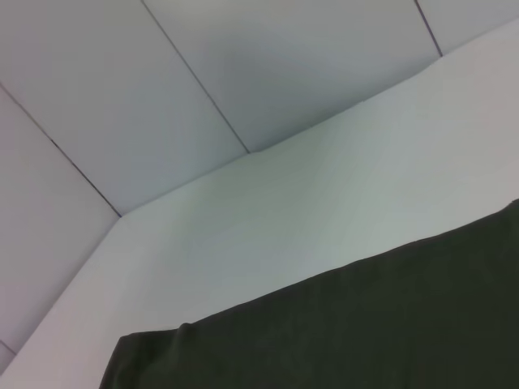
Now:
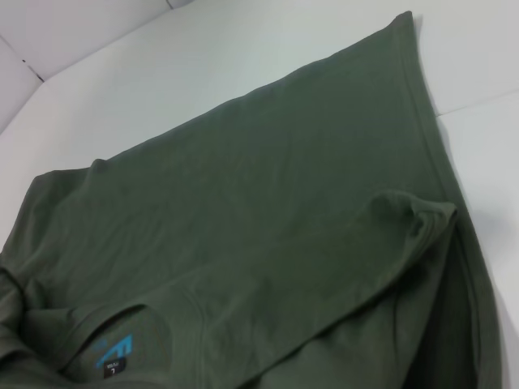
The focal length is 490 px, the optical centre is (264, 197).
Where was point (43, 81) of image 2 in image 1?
[120, 216]
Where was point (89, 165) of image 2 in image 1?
[174, 328]
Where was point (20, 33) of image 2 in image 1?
[103, 173]
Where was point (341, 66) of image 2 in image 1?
[456, 249]
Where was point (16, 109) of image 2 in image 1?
[93, 243]
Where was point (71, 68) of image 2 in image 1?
[148, 204]
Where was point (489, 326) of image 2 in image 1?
out of view
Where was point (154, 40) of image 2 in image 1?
[233, 185]
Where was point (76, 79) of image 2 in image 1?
[154, 217]
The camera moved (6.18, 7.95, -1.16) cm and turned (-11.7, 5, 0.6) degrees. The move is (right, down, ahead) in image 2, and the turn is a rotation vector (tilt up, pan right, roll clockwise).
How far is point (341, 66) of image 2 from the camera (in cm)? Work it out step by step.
Same point in image 1: (456, 249)
Lens distortion: small
Corrected for the turn = (456, 249) rotated by (11.7, -5, -0.6) degrees = (408, 147)
Parallax in y = 147 − 66 = 81 px
Pixels from centre = 147 − 197 = -50 px
Depth = (focal length × move down − pixels from centre × move ahead) / parallax = (490 × 7.95 − (-50) × (-1.16)) / 81 = (3895.5 − 58) / 81 = 3837.5 / 81 = 47.4 cm
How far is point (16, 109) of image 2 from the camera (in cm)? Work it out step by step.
Same point in image 1: (93, 243)
Lens distortion: small
Corrected for the turn = (93, 243) rotated by (11.7, -5, -0.6) degrees = (43, 144)
Parallax in y = 144 − 109 = 35 px
Pixels from centre = 144 − 197 = -53 px
Depth = (focal length × move down − pixels from centre × move ahead) / parallax = (490 × 7.95 − (-53) × (-1.16)) / 35 = (3895.5 − 61.48) / 35 = 3834.02 / 35 = 109.5 cm
